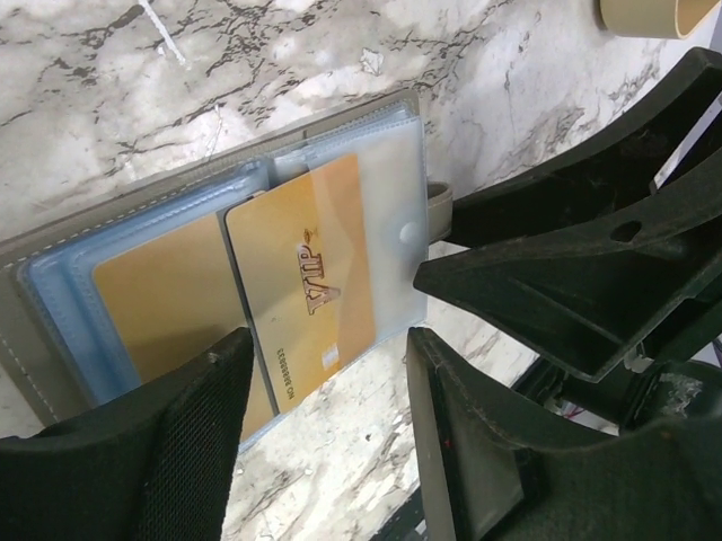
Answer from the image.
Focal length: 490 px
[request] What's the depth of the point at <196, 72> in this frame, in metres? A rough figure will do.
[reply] Approximately 0.13 metres.
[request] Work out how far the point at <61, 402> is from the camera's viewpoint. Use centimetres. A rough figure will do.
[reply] Approximately 13 centimetres.
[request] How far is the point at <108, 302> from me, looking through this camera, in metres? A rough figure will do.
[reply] Approximately 0.13 metres.
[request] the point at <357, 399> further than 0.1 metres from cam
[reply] Yes.
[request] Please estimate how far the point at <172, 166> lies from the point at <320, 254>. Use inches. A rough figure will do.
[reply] Approximately 2 inches.
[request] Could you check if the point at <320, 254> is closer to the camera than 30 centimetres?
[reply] Yes.
